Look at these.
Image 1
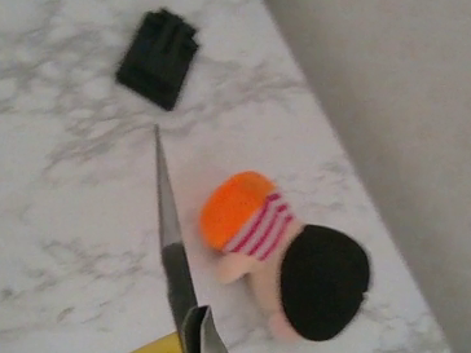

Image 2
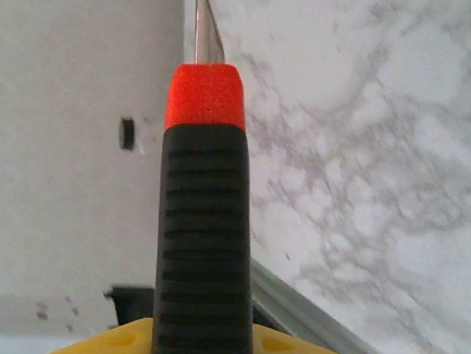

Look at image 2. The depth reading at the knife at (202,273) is 6.3 centimeters.
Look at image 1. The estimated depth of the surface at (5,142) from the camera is 42.8 centimeters.
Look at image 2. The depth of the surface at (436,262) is 24.1 centimeters.
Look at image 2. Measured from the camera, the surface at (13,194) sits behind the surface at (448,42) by 39.5 centimeters.
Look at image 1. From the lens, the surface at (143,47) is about 53.8 centimeters away.
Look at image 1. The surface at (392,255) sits 63.5 centimeters from the camera.
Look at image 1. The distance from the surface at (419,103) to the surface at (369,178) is 13.0 centimeters.
